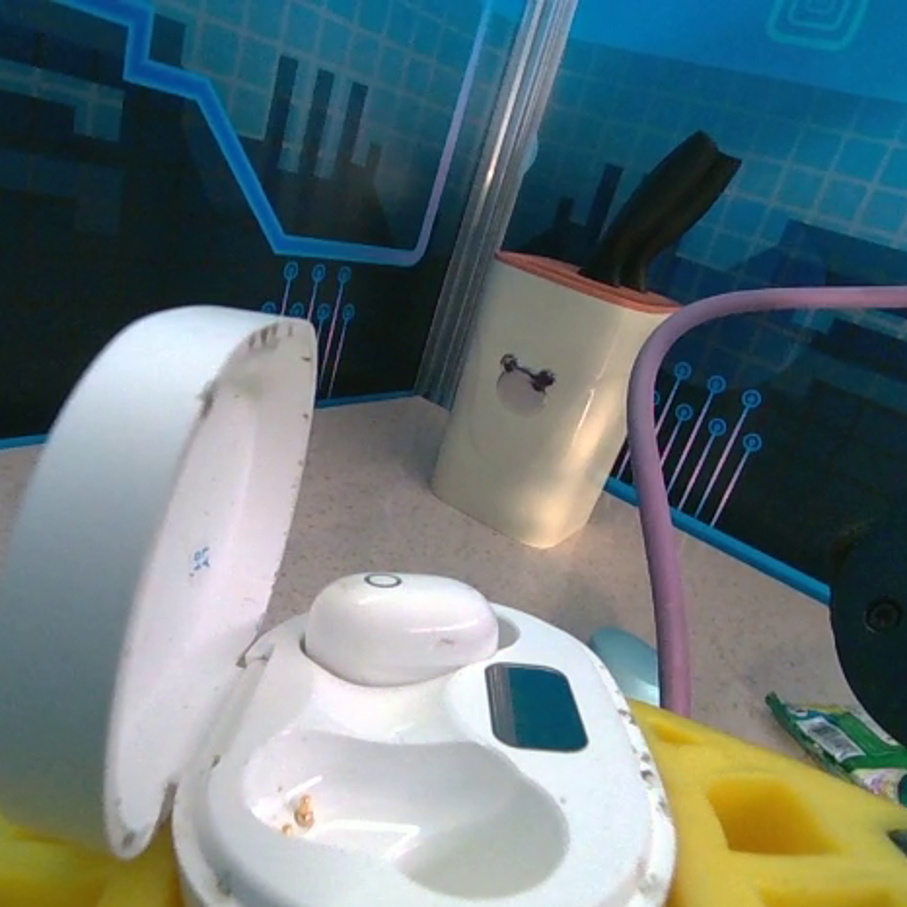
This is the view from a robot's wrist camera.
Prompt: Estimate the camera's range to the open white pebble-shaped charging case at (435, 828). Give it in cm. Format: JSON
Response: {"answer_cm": 5.7}

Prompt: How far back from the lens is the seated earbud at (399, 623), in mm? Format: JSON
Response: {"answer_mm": 75}

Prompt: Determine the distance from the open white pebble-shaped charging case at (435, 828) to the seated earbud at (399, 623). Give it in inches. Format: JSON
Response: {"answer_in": 0.9}

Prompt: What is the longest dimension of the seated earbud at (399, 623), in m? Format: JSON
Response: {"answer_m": 0.020}

